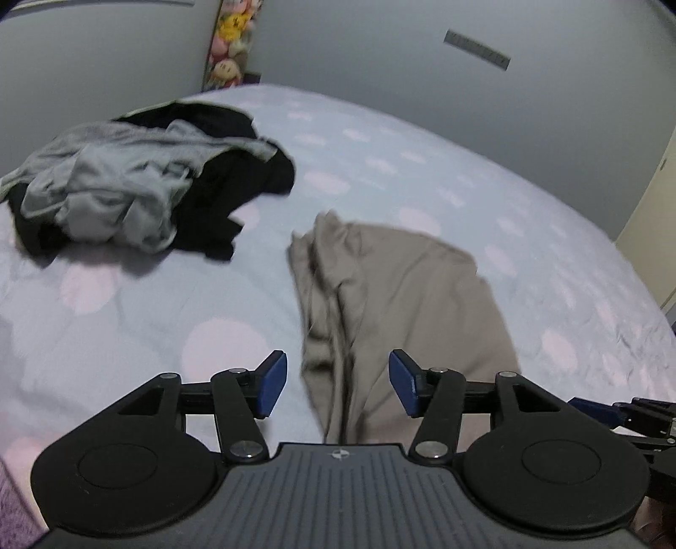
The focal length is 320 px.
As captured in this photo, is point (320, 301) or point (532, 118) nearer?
point (320, 301)

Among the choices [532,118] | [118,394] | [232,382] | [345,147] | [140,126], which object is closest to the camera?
[232,382]

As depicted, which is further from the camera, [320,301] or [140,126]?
[140,126]

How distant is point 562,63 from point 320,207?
198.9 cm

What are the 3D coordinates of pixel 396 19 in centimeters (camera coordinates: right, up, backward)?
(32.3, 150.9, -130.9)

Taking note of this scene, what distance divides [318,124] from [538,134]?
5.289 feet

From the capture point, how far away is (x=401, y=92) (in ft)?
5.18

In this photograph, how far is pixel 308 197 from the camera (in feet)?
1.31

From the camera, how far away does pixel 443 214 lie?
486 mm

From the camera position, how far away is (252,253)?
0.951 feet

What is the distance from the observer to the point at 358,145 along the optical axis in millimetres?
634

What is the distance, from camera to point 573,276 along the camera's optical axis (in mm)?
510

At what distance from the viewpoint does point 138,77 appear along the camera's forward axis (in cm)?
107.8

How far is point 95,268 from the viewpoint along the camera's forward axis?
0.704 feet

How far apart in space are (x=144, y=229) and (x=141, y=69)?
1.58 m

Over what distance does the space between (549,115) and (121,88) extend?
7.771 feet

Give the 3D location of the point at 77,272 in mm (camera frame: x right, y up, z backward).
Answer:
(-231, 9, -205)

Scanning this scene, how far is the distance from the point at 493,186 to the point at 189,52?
1788 mm

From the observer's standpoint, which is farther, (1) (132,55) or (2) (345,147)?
(1) (132,55)

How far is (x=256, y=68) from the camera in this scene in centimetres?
164.1

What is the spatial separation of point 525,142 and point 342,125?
4.874ft

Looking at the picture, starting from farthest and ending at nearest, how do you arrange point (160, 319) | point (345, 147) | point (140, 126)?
point (345, 147) > point (140, 126) > point (160, 319)

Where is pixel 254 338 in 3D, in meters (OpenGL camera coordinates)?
(-0.063, -0.041, -0.222)
